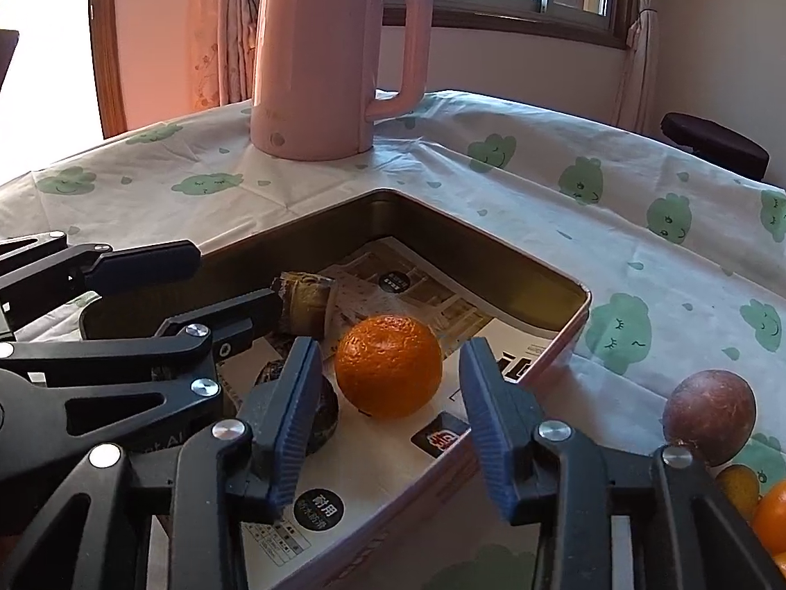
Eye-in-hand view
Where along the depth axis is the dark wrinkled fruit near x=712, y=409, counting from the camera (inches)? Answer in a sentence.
In camera coordinates, the dark wrinkled fruit near x=712, y=409 has a depth of 5.0in.
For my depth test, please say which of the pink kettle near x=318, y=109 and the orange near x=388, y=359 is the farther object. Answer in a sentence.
For the pink kettle near x=318, y=109 versus the orange near x=388, y=359, the deeper object is the pink kettle.
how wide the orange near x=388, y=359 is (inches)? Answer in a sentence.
For the orange near x=388, y=359, the width is 1.7in.
